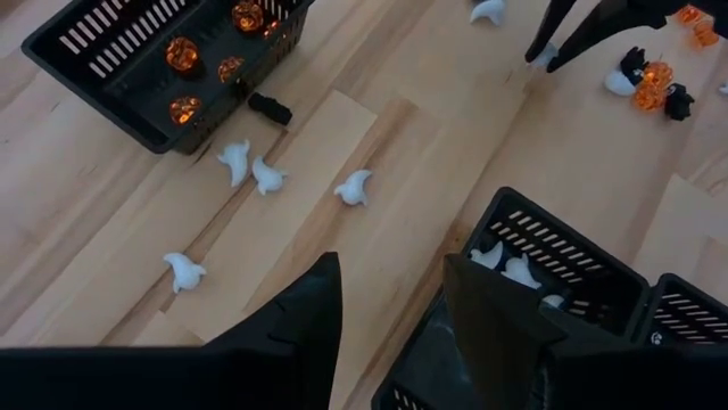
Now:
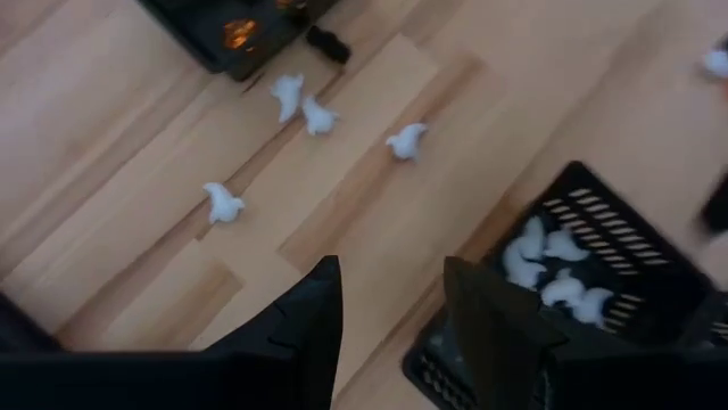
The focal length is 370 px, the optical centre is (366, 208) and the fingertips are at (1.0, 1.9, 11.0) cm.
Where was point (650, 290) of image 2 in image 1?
[593, 294]
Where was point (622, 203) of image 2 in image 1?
[553, 219]
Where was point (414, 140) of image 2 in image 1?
[360, 186]
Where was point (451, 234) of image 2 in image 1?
[409, 268]
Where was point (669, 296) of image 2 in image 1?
[611, 297]
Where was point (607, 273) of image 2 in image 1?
[556, 283]
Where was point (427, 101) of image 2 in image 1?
[368, 149]
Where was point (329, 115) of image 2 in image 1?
[277, 174]
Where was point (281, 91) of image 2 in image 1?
[230, 158]
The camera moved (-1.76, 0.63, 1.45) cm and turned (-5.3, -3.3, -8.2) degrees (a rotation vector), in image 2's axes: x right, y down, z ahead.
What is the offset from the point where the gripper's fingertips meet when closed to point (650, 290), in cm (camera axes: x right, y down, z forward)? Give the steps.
Same point in image 1: (593, 294)
Lens distortion: small
Without the rotation = (593, 294) rotated by (5.3, 3.3, 8.2) degrees = (605, 294)
Parallax in x = 605 - 650 = -45 px
Pixels from centre = 605 - 366 = 239 px
Depth = (focal length × move right - pixels from centre × move ahead) / parallax = (370 × (-1.76) - 239 × 1.45) / (-45) = (-651.2 - 346.55) / (-45) = -997.75 / (-45) = 22.2 cm
Right of the camera ≈ 17.3 cm
Down from the camera ≈ 5.0 cm
From the fingertips = (right, down, depth) - fingertips = (17.3, 5.0, 22.2) - (1.0, 1.9, 11.0) = (16.3, 3.1, 11.2) cm
If I closed now, would that point be between the fingertips? no
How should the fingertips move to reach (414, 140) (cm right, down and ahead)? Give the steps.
Same point in image 1: (360, 186)
Lens distortion: small
Without the rotation = (360, 186) rotated by (5.3, 3.3, 8.2) degrees = (387, 152)
Parallax in x = 387 - 414 = -27 px
Pixels from centre = 387 - 366 = 21 px
Depth = (focal length × move right - pixels from centre × move ahead) / parallax = (370 × (-1.76) - 21 × 1.45) / (-27) = (-651.2 - 30.45) / (-27) = -681.65 / (-27) = 25.2 cm
Right of the camera = (x - centre x) × depth / focal length = (414 - 366) × 25.2 / 370 = 3.3 cm
Down from the camera = (y - centre y) × depth / focal length = (140 - 208) × 25.2 / 370 = -4.6 cm
From the fingertips = (right, down, depth) - fingertips = (3.3, -4.6, 25.2) - (1.0, 1.9, 11.0) = (2.3, -6.5, 14.2) cm
If I closed now, would that point be between the fingertips? no
